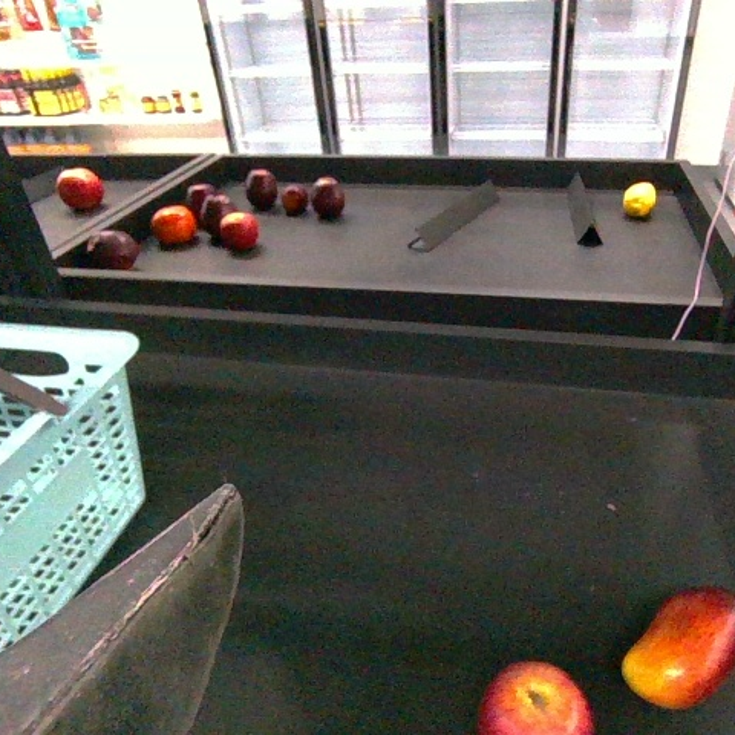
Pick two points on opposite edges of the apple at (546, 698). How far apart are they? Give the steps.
Actual size ≈ 7.0 cm
Edges: (483, 698), (585, 698)
Apparent size = 585 - 483 = 102 px
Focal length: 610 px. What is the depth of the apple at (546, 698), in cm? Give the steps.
Depth = focal length * actual size / apparent size = 610 * 7.0 / 102 = 41.9 cm
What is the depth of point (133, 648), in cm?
6.9
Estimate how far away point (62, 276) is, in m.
0.977
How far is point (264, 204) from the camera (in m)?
1.399
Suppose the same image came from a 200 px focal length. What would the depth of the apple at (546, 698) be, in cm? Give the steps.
Depth = focal length * actual size / apparent size = 200 * 7.0 / 102 = 13.7 cm
